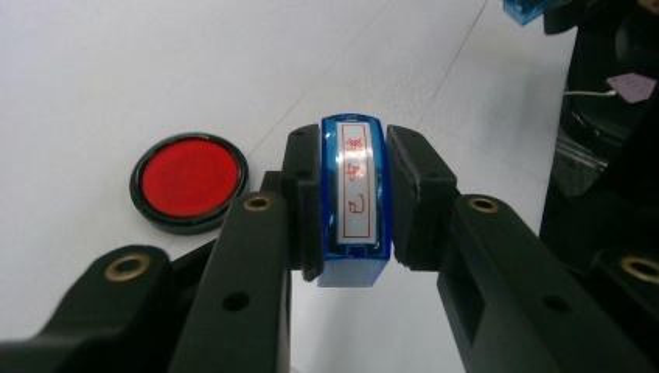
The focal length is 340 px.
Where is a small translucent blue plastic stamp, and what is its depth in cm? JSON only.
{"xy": [353, 148], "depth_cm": 9.7}
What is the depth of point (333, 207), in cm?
9.5
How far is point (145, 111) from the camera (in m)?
0.24
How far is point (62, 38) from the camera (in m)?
0.27
